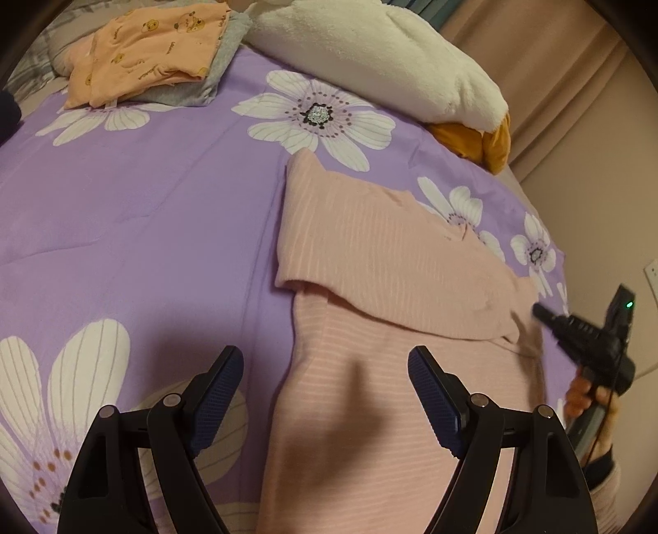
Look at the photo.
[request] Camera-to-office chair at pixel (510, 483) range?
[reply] The camera can't see the office chair from here.
[request] Can you see the purple flowered bedsheet?
[reply] Yes.
[request] Can you see a pink ribbed garment?
[reply] Yes.
